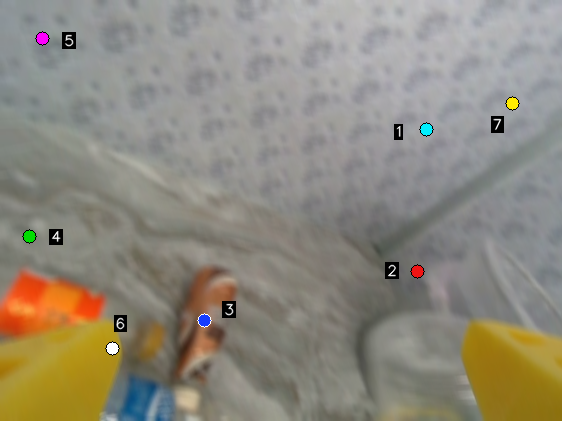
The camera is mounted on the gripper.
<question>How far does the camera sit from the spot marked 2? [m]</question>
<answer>0.891 meters</answer>
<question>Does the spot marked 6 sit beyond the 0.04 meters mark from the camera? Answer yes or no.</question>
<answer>yes</answer>
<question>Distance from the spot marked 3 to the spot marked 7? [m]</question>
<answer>0.677 meters</answer>
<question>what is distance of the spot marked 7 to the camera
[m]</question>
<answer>0.654 meters</answer>
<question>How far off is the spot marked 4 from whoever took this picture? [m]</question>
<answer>0.379 meters</answer>
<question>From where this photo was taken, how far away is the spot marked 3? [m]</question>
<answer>0.399 meters</answer>
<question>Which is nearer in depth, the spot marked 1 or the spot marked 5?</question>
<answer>the spot marked 5</answer>
